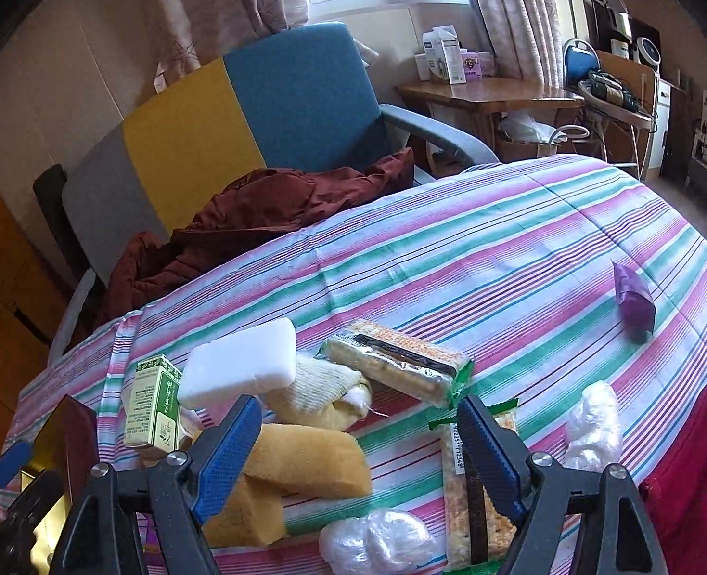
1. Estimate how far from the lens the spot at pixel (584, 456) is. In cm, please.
Close to 10.9 cm.
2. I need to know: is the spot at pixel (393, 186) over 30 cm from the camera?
yes
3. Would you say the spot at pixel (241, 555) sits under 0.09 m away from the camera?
no
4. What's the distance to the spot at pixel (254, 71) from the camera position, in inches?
Depth: 25.8 in.
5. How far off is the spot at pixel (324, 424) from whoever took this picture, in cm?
Around 17.5 cm.
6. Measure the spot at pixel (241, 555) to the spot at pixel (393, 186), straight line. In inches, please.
It's about 22.2 in.
